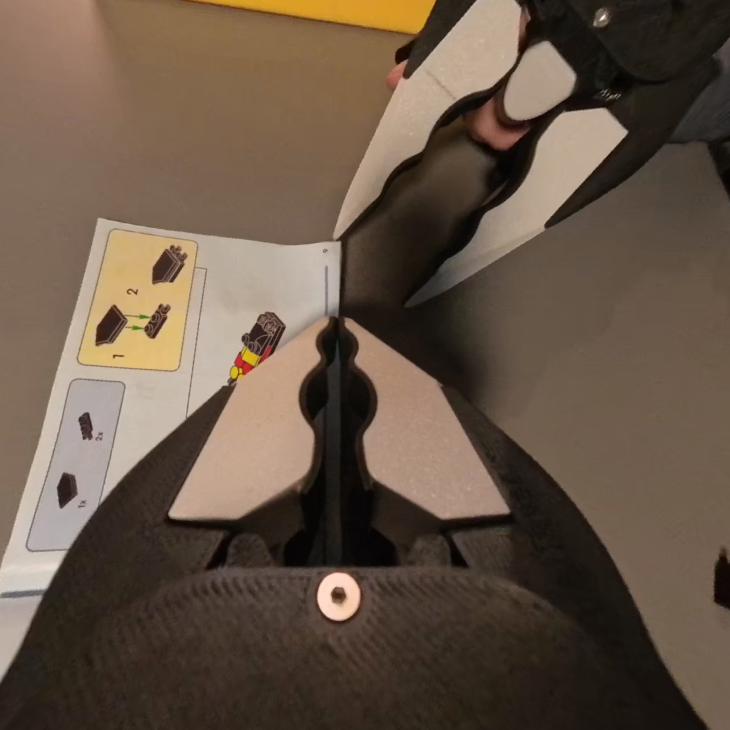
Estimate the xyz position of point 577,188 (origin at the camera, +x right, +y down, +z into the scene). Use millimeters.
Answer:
(82, -69, 142)

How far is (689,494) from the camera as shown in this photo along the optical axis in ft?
0.618

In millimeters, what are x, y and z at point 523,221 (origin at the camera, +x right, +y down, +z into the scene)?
(64, -59, 147)

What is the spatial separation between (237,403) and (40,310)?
0.101 meters

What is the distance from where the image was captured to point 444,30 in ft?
0.410

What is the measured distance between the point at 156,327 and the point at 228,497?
0.318ft

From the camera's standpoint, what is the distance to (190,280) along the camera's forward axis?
14.4cm

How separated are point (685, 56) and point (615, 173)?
37 mm

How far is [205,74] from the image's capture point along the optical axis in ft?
0.584

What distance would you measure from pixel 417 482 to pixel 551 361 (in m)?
0.146

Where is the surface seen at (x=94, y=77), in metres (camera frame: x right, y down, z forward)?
(-0.130, -0.139, 0.159)

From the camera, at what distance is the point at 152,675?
1.66 inches

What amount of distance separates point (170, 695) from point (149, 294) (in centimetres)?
13.4

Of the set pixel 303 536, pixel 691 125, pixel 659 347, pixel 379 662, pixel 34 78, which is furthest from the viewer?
pixel 691 125

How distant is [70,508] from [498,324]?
0.192 metres

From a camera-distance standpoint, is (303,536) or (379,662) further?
(303,536)

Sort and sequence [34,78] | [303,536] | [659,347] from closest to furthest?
[303,536]
[34,78]
[659,347]

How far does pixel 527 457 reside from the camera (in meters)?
0.079

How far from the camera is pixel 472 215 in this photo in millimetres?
155

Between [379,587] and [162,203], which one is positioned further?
[162,203]

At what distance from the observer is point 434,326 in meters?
0.174

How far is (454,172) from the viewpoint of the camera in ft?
0.685

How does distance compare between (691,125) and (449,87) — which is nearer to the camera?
(449,87)
